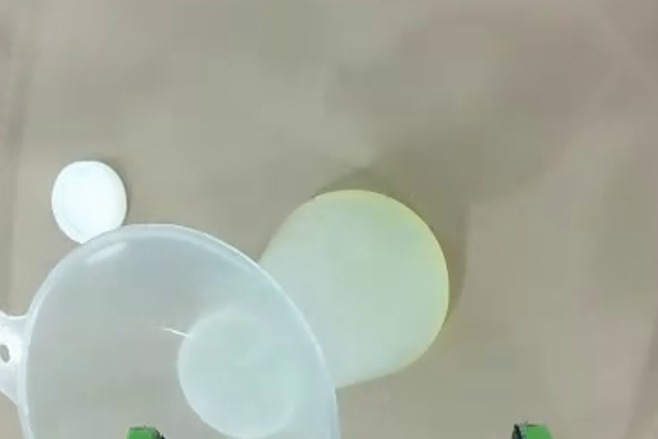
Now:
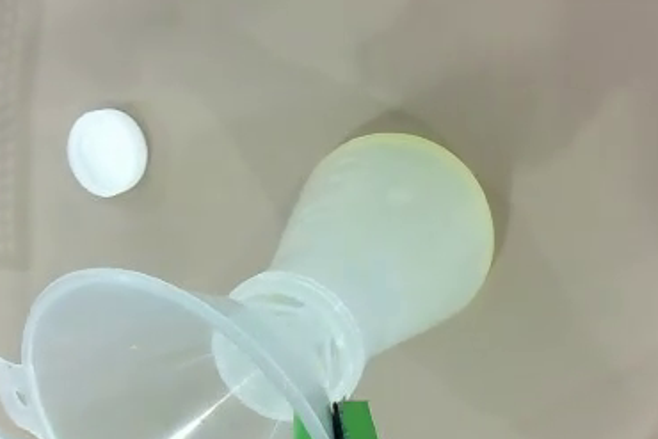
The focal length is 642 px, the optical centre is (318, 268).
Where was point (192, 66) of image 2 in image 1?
[173, 123]
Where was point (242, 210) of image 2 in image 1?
hidden
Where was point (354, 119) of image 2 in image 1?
[321, 178]
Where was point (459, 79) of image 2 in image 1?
[420, 141]
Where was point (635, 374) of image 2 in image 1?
[587, 422]
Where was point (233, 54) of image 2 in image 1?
[211, 113]
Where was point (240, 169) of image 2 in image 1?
[213, 222]
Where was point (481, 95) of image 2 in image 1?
[439, 156]
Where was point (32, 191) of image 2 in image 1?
[15, 236]
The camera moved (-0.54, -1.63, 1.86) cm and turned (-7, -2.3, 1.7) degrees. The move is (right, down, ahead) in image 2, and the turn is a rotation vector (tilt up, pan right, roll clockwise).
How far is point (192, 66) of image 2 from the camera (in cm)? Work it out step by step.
Same point in image 1: (173, 123)
Lens distortion: too large to triangulate
Depth by eye: about 35.0 cm
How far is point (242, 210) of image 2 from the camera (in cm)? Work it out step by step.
Same point in image 1: hidden, so can't triangulate
Depth by eye: about 36.6 cm
